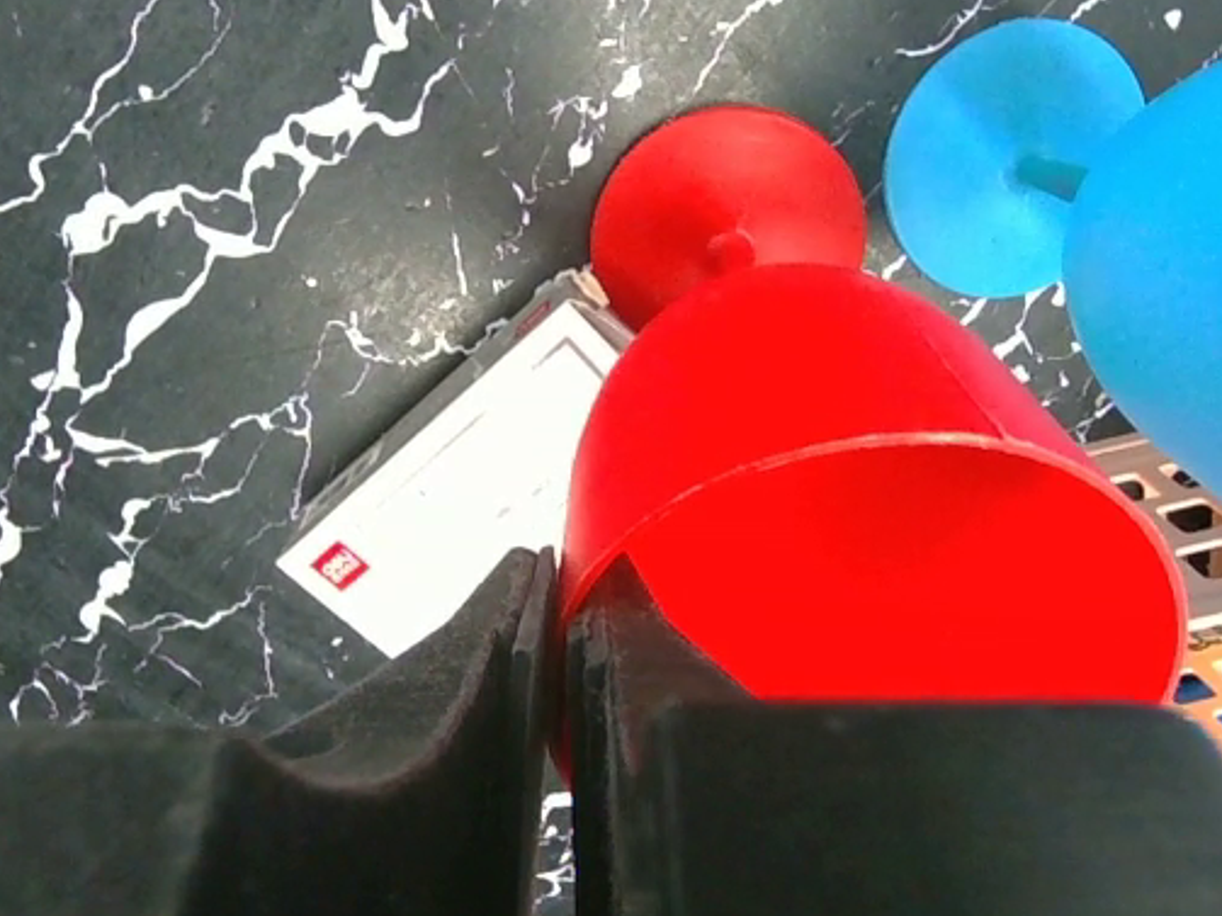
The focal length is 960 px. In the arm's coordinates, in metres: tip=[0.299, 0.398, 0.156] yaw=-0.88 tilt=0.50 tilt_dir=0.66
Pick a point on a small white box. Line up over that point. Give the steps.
Small white box: at (460, 484)
Where the gripper would land: (559, 563)
Error right in the image ≈ -0.026 m
Error up in the image ≈ -0.030 m (as if seen from straight overhead; perspective puts the point's pixel above the landing spot)
Image right, in the arm's axes = (cos(yaw), sin(yaw)) = (cos(-0.88), sin(-0.88)) = (0.637, -0.771)
Image up, in the arm's axes = (-sin(yaw), cos(yaw)) = (0.771, 0.637)
Move = error right × image right + error up × image up = -0.026 × (0.637, -0.771) + (-0.030) × (0.771, 0.637) = (-0.040, 0.001) m
New position = tip + move = (0.299, 0.398) + (-0.040, 0.001) = (0.259, 0.399) m
Length of the move = √((-0.040)² + 0.001²) = 0.040 m
Already lined up (within 0.02 m)? 0.040 ≥ 0.02, so no
